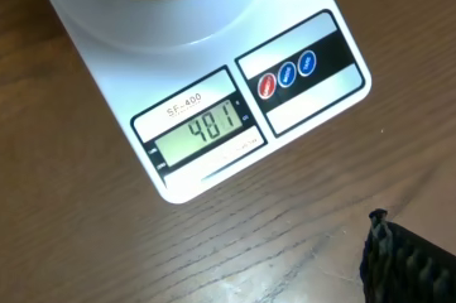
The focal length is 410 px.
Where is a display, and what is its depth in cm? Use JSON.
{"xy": [216, 123], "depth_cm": 25.0}
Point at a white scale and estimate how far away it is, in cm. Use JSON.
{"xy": [225, 63], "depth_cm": 24.8}
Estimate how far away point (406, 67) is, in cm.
27.4
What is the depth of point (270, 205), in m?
0.267
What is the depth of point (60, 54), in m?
0.267
